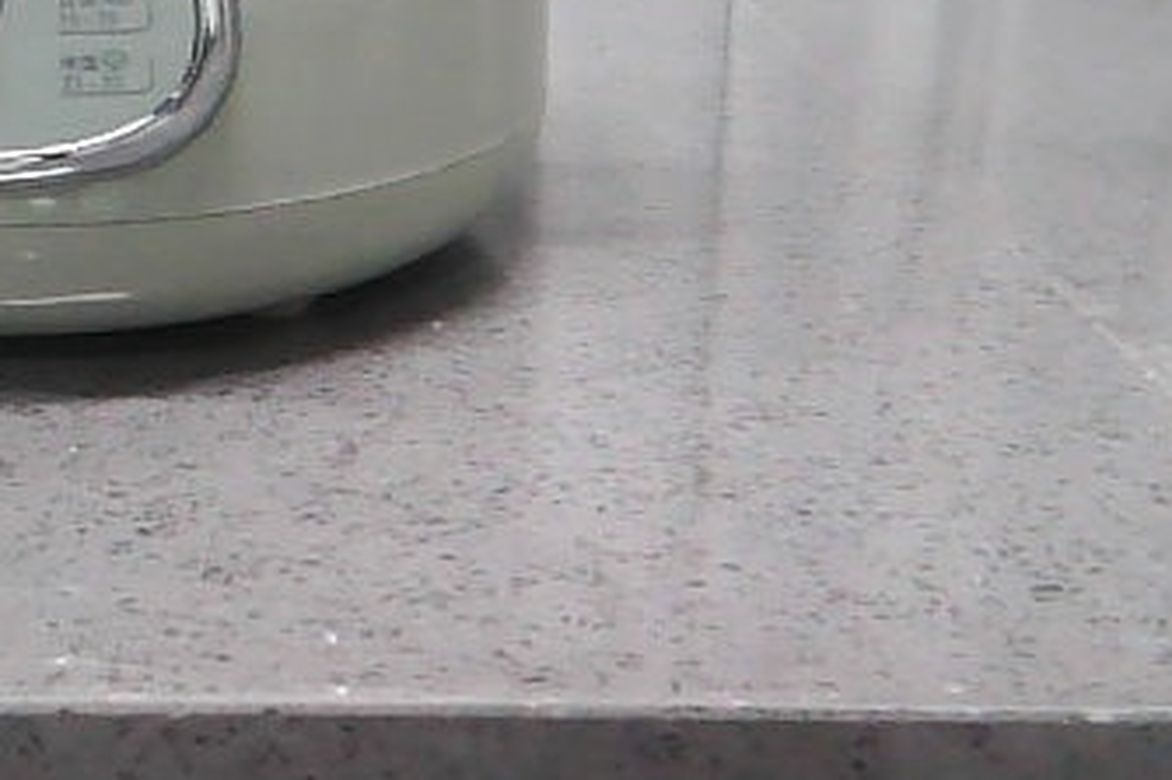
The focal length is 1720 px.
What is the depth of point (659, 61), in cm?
84.5
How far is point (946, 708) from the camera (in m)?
0.25
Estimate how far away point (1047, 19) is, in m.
0.84
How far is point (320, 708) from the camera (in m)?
0.25
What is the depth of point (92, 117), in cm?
31.7
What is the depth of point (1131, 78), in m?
0.85
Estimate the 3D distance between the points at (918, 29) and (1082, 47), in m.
0.08
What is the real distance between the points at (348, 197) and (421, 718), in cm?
13.8
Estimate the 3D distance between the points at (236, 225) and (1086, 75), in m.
0.64
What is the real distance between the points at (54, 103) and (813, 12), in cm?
60.8
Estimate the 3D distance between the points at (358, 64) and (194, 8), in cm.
4.2
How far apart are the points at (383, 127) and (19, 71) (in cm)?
7.8
